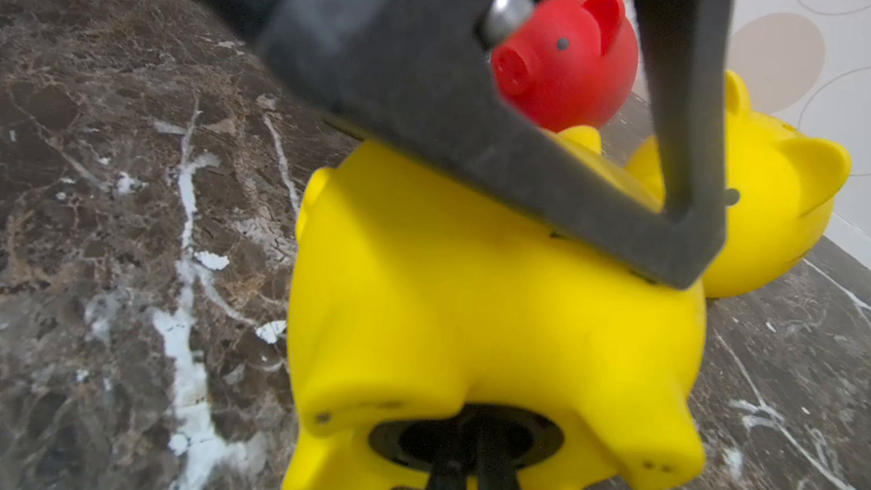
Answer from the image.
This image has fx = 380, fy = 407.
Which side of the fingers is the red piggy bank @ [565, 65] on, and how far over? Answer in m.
right 0.061
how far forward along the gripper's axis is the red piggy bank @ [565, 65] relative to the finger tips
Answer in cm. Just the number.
21.0
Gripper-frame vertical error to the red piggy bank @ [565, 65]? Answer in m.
up 0.068
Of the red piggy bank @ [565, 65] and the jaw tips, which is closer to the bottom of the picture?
the jaw tips
